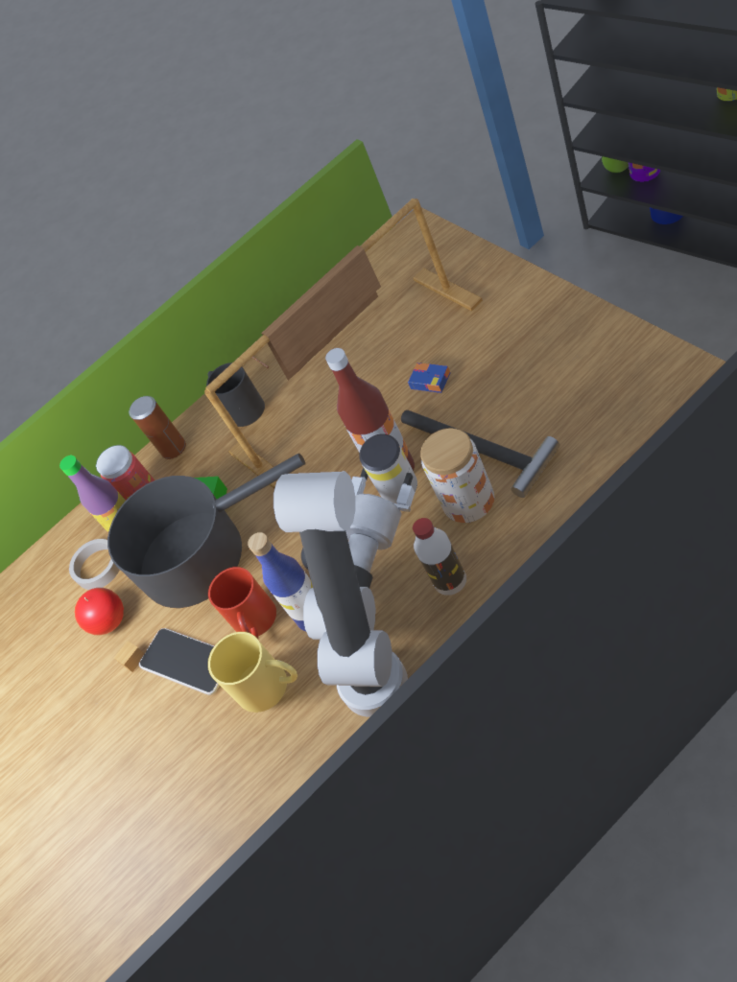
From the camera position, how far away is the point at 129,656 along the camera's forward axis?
1.80 metres

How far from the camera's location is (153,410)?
1974mm

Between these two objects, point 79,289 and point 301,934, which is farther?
point 79,289

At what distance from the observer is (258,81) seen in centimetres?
421.3

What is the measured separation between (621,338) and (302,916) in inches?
42.27

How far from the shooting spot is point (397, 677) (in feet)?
5.31

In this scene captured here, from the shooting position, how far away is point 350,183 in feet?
7.58

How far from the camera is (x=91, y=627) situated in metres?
1.84

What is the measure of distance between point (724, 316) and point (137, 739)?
1.91 metres

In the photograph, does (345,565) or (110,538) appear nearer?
(345,565)

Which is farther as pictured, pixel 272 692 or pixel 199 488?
pixel 199 488

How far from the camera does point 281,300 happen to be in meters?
2.35

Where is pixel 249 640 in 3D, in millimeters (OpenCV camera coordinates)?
(-184, 230, 1684)

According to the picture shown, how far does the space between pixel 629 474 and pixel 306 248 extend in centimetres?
106.5

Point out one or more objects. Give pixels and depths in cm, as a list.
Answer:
- mug [241, 663]: 173.1 cm
- phone [180, 661]: 179.3 cm

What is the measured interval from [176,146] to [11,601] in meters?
2.62

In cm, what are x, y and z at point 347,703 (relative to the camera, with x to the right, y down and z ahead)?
(-3.1, 31.5, 162.4)

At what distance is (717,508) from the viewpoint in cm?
175.9
